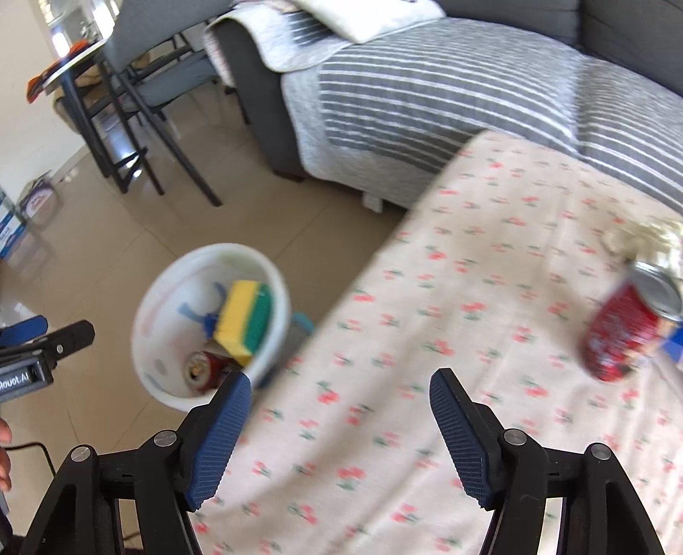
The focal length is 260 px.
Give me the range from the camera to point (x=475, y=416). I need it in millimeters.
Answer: 77 mm
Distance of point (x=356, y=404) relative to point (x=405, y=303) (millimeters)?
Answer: 89 mm
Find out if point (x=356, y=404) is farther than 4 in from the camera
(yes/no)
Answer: yes
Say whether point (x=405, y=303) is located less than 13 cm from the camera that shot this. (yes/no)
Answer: no
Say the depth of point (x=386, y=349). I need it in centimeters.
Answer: 23 cm
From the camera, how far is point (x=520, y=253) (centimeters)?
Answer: 24 cm
